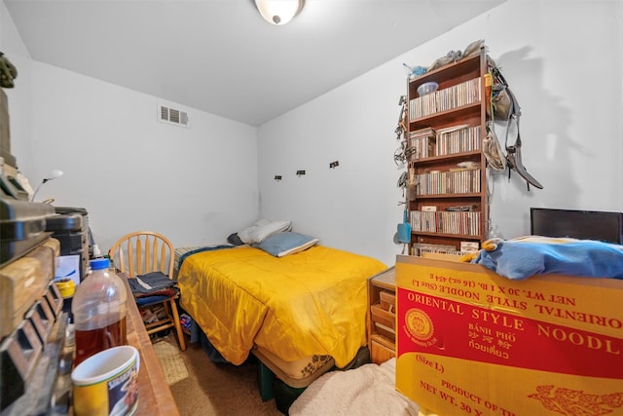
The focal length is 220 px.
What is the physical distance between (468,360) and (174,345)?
2.31m

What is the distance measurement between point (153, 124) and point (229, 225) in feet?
4.91

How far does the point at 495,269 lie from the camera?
580 millimetres

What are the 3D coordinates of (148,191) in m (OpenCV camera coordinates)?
(-1.82, -0.18, 2.47)

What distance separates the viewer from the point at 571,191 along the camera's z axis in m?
1.22

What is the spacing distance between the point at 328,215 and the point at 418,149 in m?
1.17

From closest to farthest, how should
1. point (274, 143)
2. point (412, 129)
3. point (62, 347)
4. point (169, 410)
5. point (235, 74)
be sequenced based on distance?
point (169, 410)
point (62, 347)
point (412, 129)
point (235, 74)
point (274, 143)

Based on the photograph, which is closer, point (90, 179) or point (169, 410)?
point (169, 410)

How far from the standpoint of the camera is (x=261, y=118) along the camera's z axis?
3.17 metres

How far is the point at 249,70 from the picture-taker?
207 cm

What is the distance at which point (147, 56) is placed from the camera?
73.3 inches

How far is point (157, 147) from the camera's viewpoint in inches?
99.2

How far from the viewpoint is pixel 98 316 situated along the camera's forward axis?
0.59m

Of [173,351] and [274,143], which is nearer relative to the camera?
[173,351]

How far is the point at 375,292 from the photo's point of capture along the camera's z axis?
5.21ft

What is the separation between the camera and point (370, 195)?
2.11 meters

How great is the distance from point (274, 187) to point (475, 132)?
2433 millimetres

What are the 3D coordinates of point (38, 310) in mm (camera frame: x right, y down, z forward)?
(-508, 190, 411)

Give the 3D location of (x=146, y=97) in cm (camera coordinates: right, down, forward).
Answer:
(-183, -122, 245)

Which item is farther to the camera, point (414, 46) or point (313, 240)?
point (313, 240)

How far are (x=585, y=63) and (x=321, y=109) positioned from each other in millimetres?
1967

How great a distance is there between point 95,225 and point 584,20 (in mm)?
3883

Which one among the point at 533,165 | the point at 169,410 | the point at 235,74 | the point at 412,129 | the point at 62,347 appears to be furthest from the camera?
the point at 235,74
